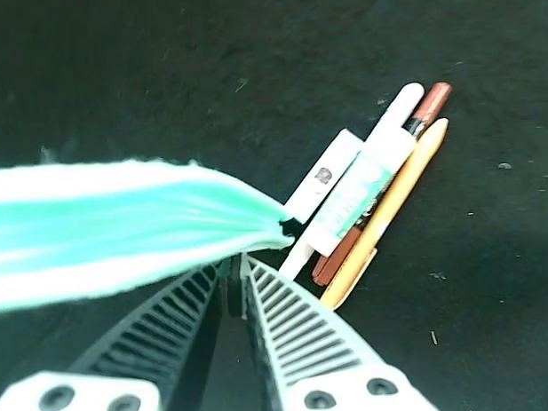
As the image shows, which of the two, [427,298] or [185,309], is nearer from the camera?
[185,309]

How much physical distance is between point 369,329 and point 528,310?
0.290 feet

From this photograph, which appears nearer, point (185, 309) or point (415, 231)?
point (185, 309)

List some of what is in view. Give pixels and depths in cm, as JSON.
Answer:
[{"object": "yellow pen", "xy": [393, 211], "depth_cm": 22.4}, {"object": "brown pen", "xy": [426, 98], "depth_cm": 23.2}, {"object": "small white stick", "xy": [323, 175], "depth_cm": 23.7}, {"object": "white marker", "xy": [402, 107], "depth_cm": 22.6}]

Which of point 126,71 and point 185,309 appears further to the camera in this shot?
point 126,71

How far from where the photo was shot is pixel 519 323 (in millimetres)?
227

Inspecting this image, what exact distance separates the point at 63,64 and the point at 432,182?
0.911 feet

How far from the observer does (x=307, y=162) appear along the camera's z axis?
0.257m

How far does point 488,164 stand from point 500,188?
15 mm

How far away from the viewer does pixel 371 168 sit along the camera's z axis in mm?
220

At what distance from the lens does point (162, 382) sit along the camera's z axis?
0.265 ft

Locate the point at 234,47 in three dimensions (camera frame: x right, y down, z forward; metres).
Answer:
(-0.027, -0.108, 0.273)

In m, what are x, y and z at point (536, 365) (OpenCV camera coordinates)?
(0.145, 0.089, 0.224)

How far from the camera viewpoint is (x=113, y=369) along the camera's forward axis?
0.082 metres

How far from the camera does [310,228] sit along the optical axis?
228 mm

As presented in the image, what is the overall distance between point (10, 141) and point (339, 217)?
261 millimetres

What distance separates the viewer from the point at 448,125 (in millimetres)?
241

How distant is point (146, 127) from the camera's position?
0.934ft
